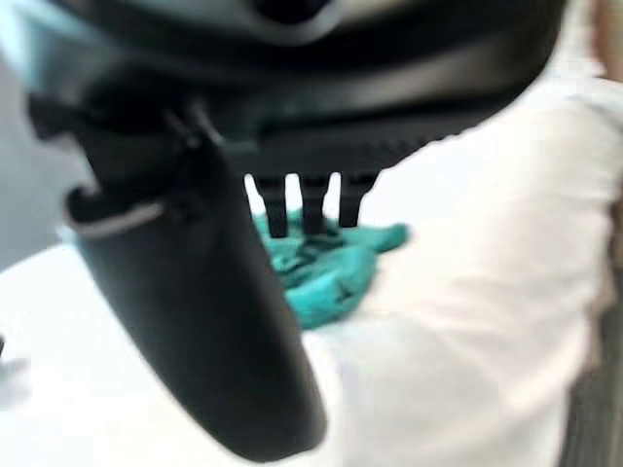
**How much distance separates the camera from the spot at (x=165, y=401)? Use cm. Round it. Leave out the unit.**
21

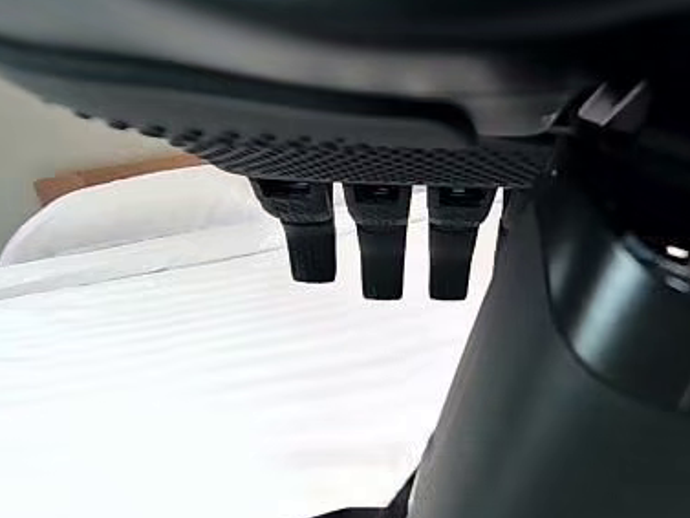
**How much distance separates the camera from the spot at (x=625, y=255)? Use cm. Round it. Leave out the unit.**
5

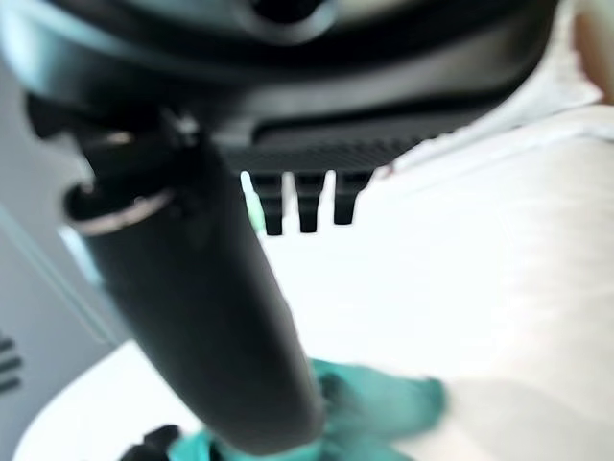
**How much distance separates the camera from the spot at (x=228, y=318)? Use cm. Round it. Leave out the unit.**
7

